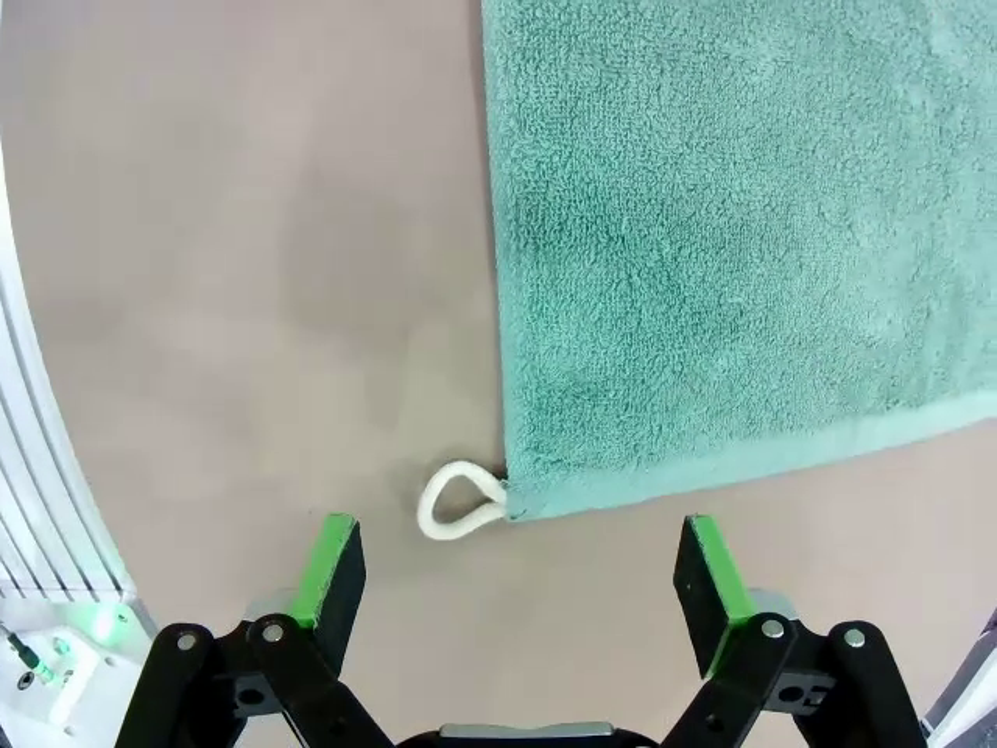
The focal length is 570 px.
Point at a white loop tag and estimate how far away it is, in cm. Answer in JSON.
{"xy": [438, 530], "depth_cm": 18.4}
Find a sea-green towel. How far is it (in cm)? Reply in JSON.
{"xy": [745, 187], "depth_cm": 15.6}
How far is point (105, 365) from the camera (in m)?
0.147
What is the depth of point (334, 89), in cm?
13.0
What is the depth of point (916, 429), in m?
0.211
